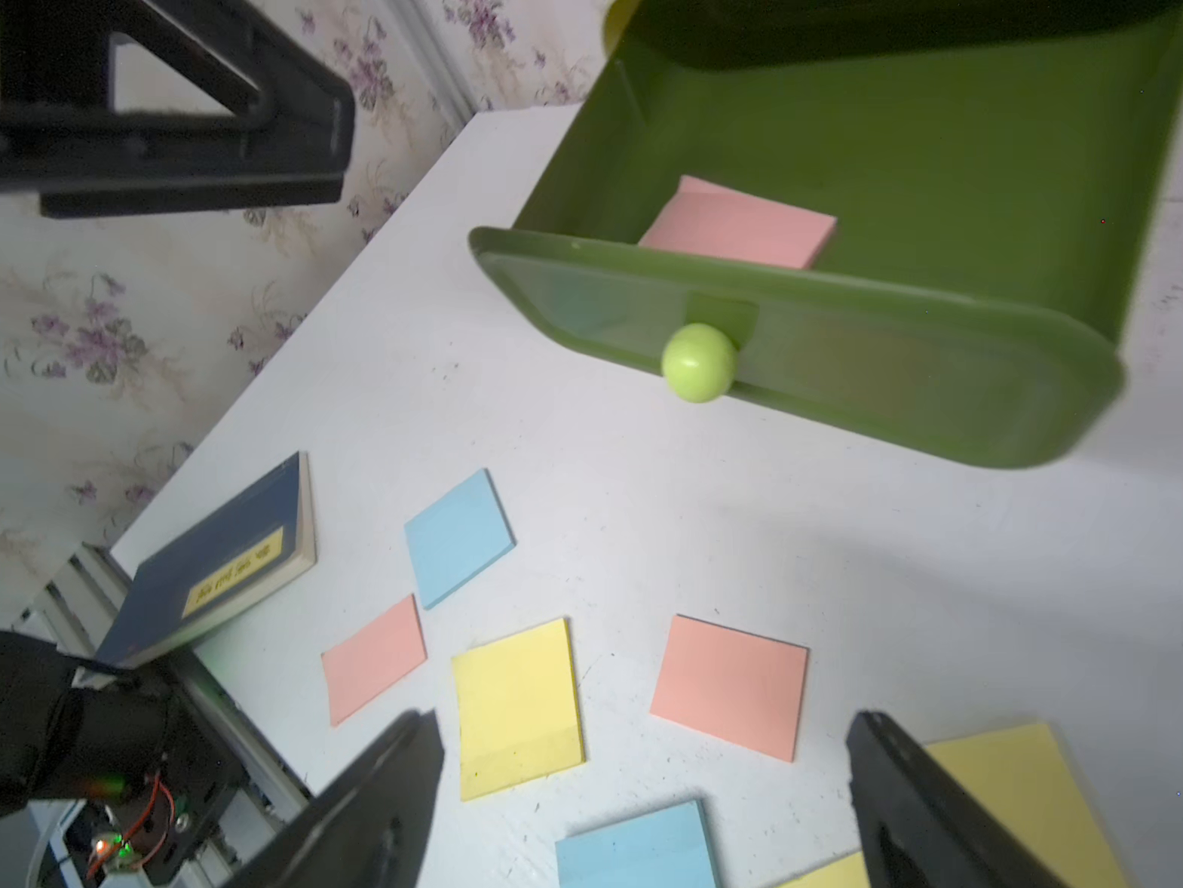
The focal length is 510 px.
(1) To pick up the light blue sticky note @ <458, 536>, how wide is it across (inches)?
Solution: 3.1in
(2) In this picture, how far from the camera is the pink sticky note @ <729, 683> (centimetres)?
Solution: 27.6cm
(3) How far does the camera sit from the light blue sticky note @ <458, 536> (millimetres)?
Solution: 384mm
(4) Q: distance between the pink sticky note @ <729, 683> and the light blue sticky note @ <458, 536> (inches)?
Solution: 8.7in
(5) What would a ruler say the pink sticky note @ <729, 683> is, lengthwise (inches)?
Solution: 3.0in
